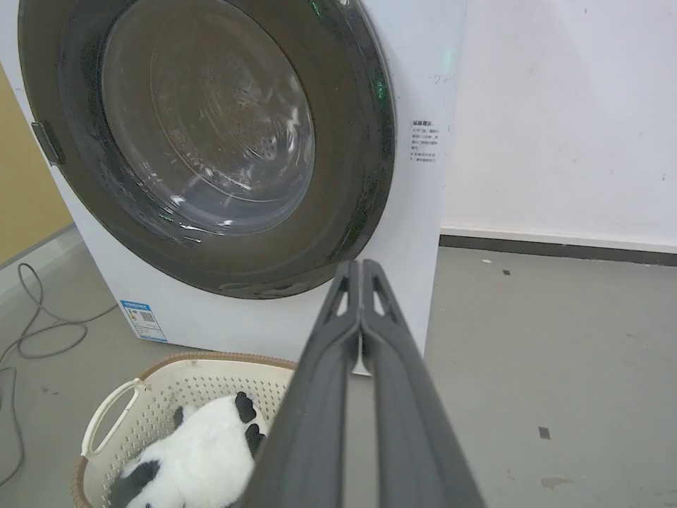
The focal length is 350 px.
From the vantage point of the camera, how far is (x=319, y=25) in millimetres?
326

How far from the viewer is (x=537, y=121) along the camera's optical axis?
0.798 m

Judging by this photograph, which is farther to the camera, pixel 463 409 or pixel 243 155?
pixel 463 409

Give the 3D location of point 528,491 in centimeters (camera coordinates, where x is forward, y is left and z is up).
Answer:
(50.8, -29.2, -36.6)

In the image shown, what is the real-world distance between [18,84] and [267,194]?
0.382m

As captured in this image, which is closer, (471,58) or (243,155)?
(243,155)

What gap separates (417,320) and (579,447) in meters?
0.355

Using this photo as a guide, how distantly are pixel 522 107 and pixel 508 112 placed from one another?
0.032 m

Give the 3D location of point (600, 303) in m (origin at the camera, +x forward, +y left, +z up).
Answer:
(0.815, -0.649, -0.124)

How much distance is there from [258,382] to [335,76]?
18.60 inches

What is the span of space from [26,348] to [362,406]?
0.817 m

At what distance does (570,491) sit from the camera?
0.500 metres

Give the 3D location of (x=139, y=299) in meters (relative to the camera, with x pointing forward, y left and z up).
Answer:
(0.698, 0.393, -0.090)

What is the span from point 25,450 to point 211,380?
380mm

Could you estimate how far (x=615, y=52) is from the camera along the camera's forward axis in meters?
0.687

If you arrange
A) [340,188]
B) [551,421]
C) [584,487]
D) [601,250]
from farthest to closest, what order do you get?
[601,250] > [551,421] > [584,487] > [340,188]

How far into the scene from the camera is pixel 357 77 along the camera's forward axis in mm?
338

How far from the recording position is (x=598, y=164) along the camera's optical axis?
0.816 meters

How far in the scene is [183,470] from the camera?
456 mm

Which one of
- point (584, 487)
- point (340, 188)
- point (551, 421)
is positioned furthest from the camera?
point (551, 421)

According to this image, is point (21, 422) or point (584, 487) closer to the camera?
point (584, 487)

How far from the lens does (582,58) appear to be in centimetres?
70.9

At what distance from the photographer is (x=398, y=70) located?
0.358m
